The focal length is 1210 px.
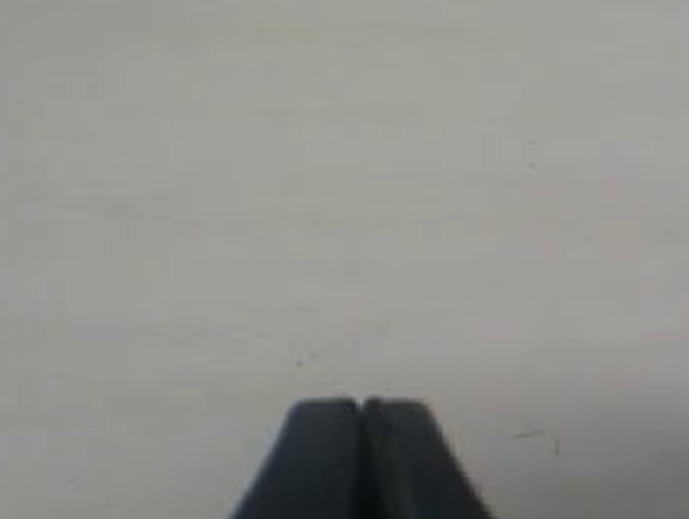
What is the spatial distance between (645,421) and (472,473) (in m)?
0.06

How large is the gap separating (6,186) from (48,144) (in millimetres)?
30

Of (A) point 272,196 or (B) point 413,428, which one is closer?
(B) point 413,428

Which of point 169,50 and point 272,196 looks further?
point 169,50

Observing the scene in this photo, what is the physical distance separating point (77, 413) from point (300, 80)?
20.4cm

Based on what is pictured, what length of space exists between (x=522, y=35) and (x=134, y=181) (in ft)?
0.66

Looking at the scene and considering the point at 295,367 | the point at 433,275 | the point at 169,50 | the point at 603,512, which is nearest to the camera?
the point at 603,512

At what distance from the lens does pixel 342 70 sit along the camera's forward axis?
0.53 m

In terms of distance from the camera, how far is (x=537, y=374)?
38.2 centimetres

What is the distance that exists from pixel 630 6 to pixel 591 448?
28.8 centimetres

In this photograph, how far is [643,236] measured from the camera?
43.7 centimetres

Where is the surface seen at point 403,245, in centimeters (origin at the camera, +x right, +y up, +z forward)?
(2.1, 0.5, 43.1)

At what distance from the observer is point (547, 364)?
0.39 metres

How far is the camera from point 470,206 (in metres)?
0.45

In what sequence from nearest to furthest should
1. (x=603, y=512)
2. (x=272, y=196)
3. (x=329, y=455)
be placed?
(x=329, y=455), (x=603, y=512), (x=272, y=196)

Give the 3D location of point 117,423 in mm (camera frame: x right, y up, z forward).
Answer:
(-67, -48, 365)

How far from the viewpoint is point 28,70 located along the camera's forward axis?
0.52 m

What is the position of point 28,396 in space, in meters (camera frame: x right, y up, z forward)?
(-0.095, -0.041, 0.372)

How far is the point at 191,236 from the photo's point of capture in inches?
17.05

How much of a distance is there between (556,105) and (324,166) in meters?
0.11

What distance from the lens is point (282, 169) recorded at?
1.530ft

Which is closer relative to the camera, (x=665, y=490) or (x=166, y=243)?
(x=665, y=490)

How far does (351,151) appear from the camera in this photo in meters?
0.48
